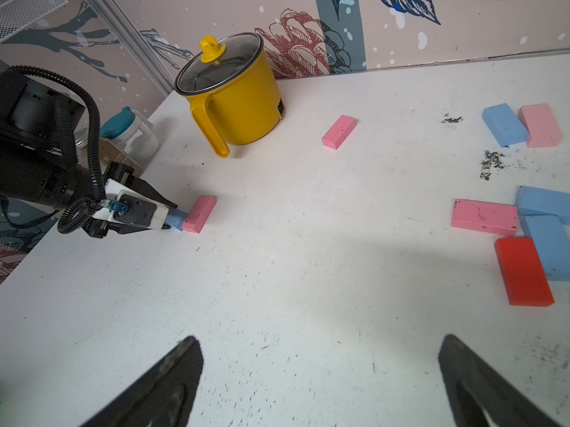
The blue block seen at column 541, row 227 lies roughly 10.7 inches from the fingertips.
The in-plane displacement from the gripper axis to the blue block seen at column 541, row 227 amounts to 8.8 inches right and 1.4 inches down.
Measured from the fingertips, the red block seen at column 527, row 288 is 9.1 inches away.
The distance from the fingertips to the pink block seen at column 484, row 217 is 9.9 inches.
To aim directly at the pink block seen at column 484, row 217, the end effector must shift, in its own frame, down.
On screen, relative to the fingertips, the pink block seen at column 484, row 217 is higher.
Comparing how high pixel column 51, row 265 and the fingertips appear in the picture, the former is higher.
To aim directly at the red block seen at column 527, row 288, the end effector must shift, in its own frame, down.
